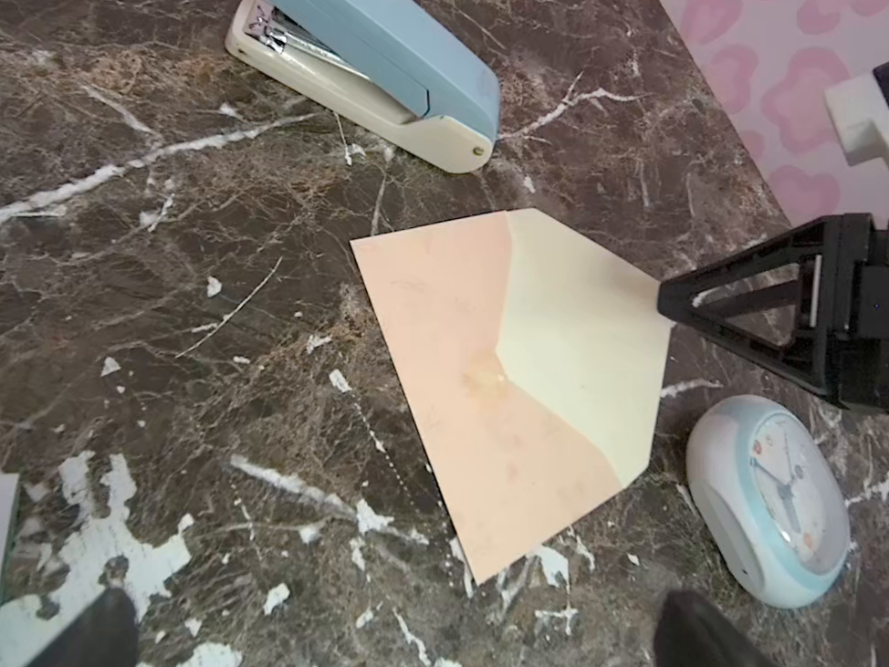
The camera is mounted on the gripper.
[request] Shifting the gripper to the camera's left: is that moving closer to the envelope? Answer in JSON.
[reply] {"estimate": "no"}
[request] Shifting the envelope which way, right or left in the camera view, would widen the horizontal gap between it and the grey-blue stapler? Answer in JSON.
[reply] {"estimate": "right"}
